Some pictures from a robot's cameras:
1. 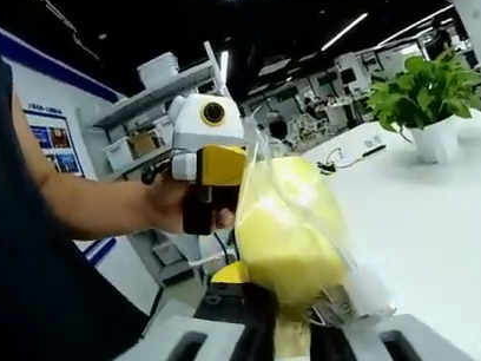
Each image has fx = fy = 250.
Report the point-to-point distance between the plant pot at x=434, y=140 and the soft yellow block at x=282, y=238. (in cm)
About 70.1 centimeters.

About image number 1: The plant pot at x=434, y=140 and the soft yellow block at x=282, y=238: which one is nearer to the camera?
That would be the soft yellow block.

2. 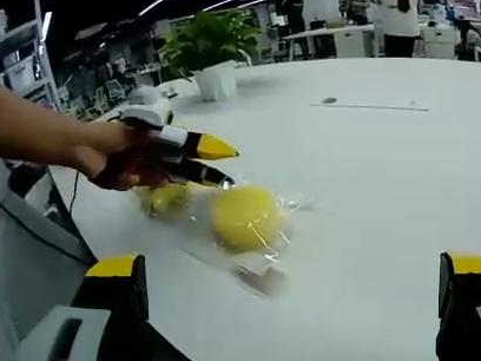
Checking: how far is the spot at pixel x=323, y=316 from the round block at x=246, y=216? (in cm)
Around 13.5 centimeters.

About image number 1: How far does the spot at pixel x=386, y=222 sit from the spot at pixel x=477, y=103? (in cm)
Estimated: 46.8 centimeters.

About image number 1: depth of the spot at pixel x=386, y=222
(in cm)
Roughly 50.2 centimeters from the viewpoint.

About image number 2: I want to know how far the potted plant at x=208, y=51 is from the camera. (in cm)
About 76.5 centimeters.

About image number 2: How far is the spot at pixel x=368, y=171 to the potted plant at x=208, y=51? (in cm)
My estimate is 68.0 centimeters.

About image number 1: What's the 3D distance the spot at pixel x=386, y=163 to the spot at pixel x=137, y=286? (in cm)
approx 231.8 centimeters

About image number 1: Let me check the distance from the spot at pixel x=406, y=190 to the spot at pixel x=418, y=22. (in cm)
Just about 579.3 centimeters.

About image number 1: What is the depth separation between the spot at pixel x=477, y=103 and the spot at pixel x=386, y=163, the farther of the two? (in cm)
The spot at pixel x=386, y=163 sits 40.6 centimeters further back.

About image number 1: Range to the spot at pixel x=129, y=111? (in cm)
About 247.3 centimeters from the camera.

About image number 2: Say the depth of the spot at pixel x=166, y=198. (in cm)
Depth: 40.4 centimeters.

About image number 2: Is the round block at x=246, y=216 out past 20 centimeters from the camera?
Yes.

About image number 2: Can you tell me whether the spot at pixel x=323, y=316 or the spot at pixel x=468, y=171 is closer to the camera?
The spot at pixel x=323, y=316 is in front.

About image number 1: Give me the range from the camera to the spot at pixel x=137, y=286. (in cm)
212.5 centimeters or so.

